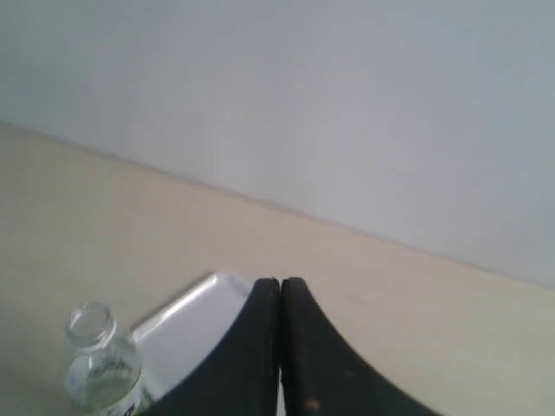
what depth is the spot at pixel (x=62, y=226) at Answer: It's about 758 mm away.
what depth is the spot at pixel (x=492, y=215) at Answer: It's about 645 mm away.
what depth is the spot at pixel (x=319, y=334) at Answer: It's about 86 mm away.
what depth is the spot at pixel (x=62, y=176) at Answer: It's about 864 mm away.
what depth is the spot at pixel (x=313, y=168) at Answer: It's about 706 mm away.
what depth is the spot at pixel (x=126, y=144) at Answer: It's about 837 mm away.
